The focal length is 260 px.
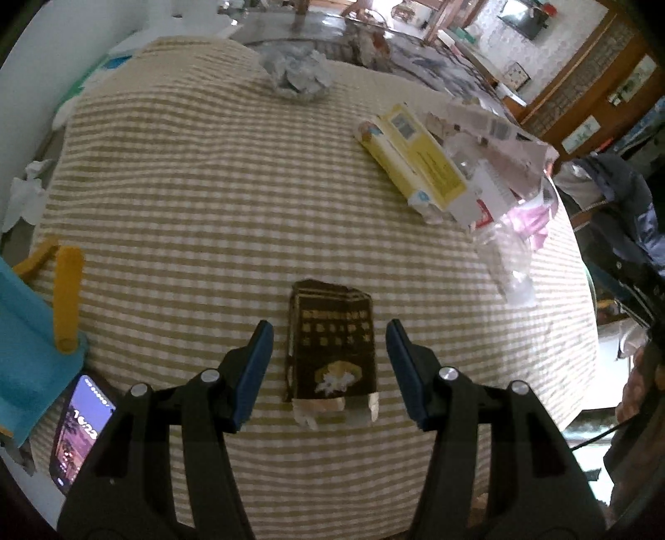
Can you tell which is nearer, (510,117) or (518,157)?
(518,157)

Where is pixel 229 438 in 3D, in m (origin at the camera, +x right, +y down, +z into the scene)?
(-0.064, 0.112, 0.123)

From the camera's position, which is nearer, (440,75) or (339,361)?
(339,361)

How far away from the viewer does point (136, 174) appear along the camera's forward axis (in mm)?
166

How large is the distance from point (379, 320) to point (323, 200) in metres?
0.101

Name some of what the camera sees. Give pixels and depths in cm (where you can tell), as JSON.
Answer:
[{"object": "yellow carton", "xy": [416, 158], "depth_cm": 20.1}, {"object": "dark brown packet", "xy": [331, 345], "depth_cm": 13.6}, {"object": "phone", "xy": [79, 432]}, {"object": "striped worktop", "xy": [187, 187], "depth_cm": 17.4}, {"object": "crumpled grey wad", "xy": [297, 73], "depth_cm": 19.1}]

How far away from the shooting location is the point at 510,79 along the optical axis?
1743 millimetres

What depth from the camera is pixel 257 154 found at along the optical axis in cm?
19.9

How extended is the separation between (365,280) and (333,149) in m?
0.123

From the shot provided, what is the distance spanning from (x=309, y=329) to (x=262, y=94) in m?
0.240

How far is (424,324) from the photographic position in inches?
7.16

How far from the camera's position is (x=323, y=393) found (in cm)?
12.8

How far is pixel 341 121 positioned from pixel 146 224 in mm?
206

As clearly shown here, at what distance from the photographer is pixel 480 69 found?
185.3 centimetres

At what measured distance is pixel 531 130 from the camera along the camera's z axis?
5.528ft

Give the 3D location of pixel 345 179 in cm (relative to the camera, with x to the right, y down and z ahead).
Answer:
(1.2, -6.9, 21.0)

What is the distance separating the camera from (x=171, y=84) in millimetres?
175

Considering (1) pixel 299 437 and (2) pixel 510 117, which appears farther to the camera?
(2) pixel 510 117
